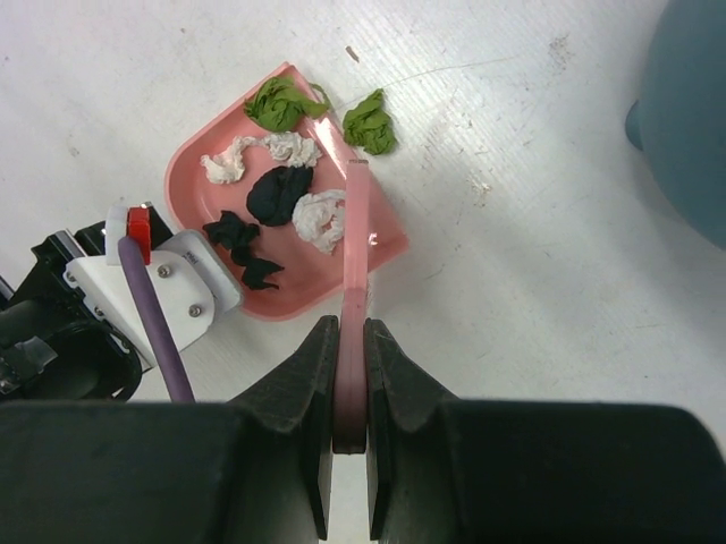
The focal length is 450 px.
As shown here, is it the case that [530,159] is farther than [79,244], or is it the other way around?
[530,159]

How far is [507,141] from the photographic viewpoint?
285 mm

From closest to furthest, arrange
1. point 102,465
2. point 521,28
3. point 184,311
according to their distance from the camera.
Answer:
point 102,465 < point 184,311 < point 521,28

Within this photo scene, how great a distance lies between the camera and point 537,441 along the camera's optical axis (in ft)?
0.11

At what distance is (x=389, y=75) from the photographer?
0.29 m

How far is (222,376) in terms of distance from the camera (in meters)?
0.36

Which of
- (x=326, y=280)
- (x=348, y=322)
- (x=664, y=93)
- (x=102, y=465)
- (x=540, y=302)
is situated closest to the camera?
(x=102, y=465)

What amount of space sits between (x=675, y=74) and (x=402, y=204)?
163 millimetres

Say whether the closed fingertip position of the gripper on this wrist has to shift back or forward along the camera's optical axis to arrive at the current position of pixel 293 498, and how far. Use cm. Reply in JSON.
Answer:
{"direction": "back", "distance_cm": 9.3}

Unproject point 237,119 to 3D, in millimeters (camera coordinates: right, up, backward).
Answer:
(-85, 105, -308)

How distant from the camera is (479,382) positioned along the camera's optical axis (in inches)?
12.69

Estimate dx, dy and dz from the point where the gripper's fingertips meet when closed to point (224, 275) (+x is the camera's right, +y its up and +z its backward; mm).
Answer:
(-56, 16, -44)

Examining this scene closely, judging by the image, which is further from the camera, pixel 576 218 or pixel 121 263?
pixel 576 218

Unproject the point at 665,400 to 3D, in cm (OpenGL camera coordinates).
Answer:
(20.7, -8.9, -30.0)

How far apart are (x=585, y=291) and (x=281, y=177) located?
0.716ft

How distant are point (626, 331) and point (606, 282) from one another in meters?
0.04

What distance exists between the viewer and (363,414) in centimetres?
10.7

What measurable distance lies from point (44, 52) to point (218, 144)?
158 mm

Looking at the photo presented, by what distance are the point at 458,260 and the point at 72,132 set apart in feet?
1.02

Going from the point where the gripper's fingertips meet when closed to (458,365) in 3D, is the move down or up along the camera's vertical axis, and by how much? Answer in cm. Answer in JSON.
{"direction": "down", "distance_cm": 5.0}

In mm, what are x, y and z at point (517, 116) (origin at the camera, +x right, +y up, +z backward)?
(99, 98, -281)

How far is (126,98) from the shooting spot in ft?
1.08

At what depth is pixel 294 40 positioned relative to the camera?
0.30m

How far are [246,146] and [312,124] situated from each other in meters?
0.05

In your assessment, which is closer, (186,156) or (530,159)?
(530,159)

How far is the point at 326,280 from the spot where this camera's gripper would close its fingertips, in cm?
18.1

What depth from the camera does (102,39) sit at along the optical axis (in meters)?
0.32
